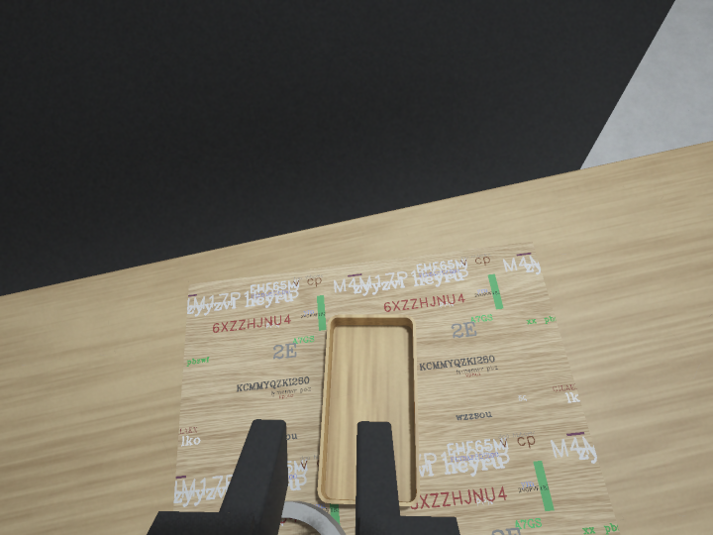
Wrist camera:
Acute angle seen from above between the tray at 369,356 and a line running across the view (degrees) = 88
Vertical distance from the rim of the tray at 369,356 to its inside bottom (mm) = 20
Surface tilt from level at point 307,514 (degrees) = 0
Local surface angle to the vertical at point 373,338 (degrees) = 90
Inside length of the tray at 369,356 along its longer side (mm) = 133
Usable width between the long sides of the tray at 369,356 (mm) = 67
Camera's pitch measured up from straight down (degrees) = 26
